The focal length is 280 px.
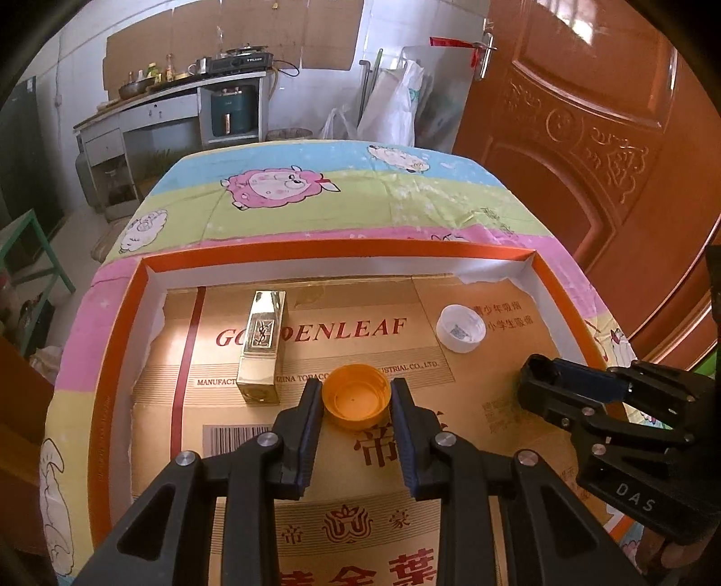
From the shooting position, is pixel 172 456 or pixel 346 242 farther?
pixel 346 242

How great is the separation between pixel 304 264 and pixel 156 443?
0.137 metres

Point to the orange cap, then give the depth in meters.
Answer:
[356, 401], 0.122 meters

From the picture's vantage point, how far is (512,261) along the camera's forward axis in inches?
7.86

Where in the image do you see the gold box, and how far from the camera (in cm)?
(263, 344), 12.5 cm

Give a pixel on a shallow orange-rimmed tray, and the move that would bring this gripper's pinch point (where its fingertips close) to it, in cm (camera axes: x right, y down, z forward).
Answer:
(315, 247), offset (-2.6, -7.6, 3.4)

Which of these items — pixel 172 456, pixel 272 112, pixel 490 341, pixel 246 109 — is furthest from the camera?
pixel 272 112

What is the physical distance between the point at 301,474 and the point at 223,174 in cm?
34.8

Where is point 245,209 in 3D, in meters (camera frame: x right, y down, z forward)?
(-0.108, -0.102, 0.237)

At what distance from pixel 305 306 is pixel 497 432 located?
5.32 inches

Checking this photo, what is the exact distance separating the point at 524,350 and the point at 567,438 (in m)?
0.069

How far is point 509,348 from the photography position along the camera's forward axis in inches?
6.46

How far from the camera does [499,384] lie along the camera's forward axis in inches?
5.76

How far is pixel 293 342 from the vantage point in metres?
0.151

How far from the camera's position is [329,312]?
0.550ft

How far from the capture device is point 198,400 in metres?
0.119

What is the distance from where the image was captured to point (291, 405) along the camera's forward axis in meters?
0.125

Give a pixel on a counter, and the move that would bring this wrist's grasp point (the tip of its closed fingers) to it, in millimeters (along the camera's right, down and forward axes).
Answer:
(405, 211), offset (48, -139, 132)

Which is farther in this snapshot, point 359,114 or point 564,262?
point 359,114

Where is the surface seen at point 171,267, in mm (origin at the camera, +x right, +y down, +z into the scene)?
(-122, -31, 149)

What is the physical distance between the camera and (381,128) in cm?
108.4
